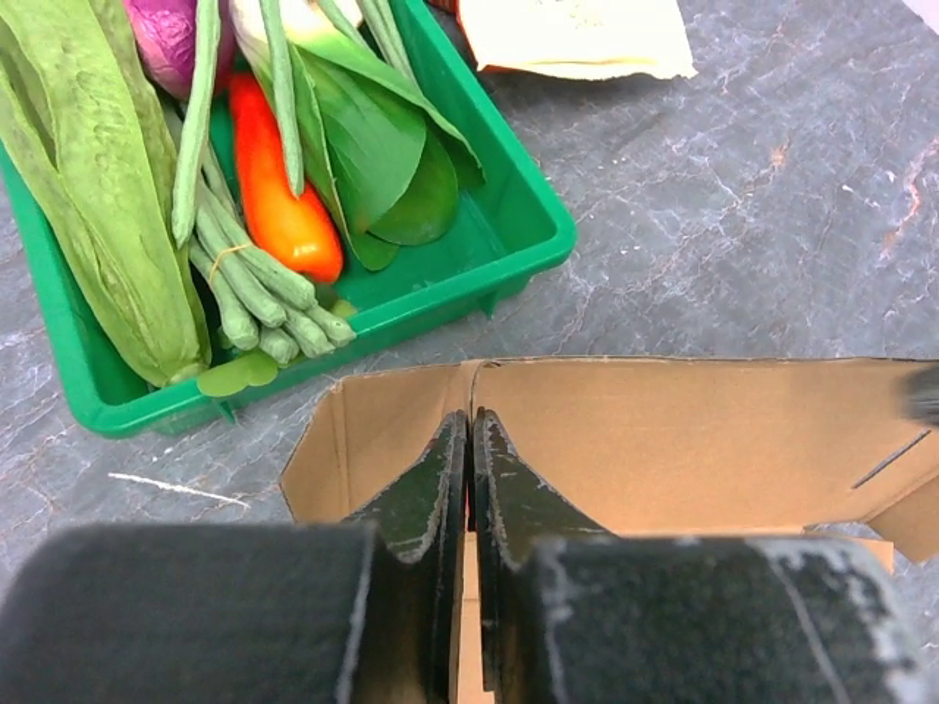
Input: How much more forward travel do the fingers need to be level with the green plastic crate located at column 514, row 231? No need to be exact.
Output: 20cm.
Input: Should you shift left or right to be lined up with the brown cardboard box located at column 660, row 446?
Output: Right.
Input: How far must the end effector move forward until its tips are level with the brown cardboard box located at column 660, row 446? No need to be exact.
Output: 2cm.
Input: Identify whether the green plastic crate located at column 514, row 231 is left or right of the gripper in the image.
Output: Right.
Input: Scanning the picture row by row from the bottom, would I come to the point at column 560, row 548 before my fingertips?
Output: Yes.
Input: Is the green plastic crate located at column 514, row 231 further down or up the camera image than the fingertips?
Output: Up.
